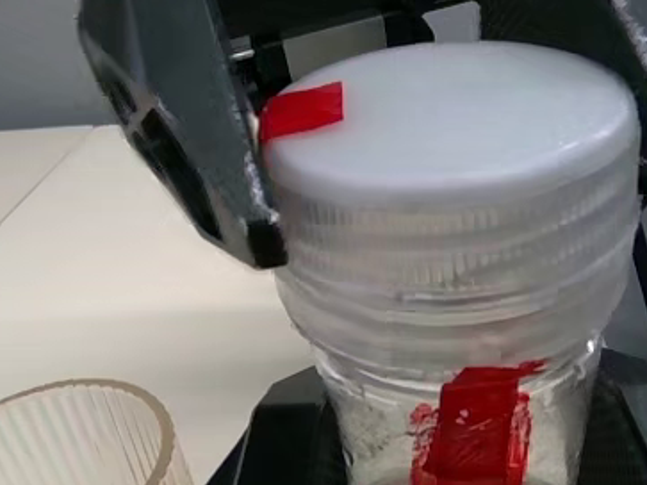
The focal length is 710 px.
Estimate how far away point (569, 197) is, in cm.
5.9
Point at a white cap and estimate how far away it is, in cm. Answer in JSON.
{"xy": [467, 193], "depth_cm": 5.7}
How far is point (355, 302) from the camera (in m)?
0.07
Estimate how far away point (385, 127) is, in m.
0.06
